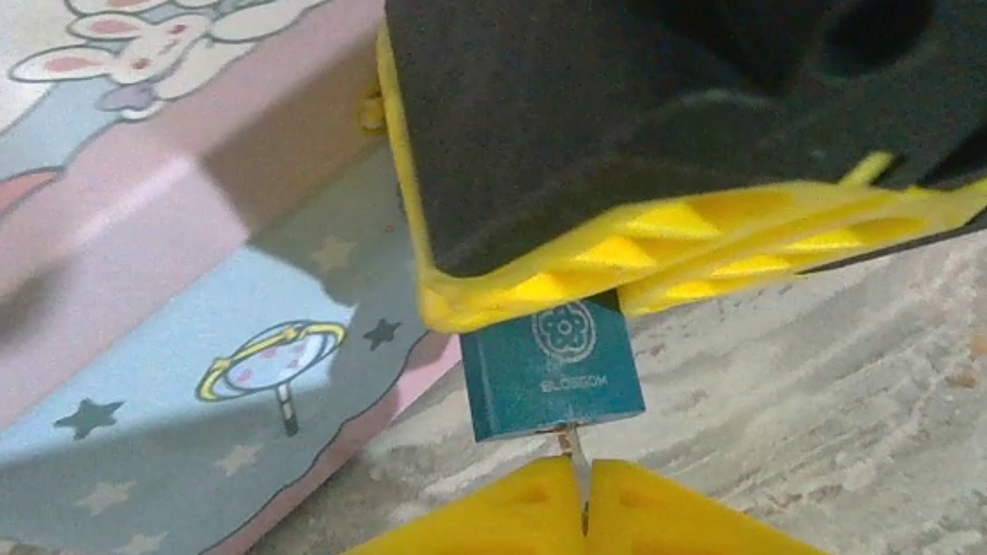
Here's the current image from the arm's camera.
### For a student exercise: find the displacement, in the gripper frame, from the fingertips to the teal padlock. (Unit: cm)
left 0.5 centimeters, up 1.9 centimeters and forward 0.2 centimeters

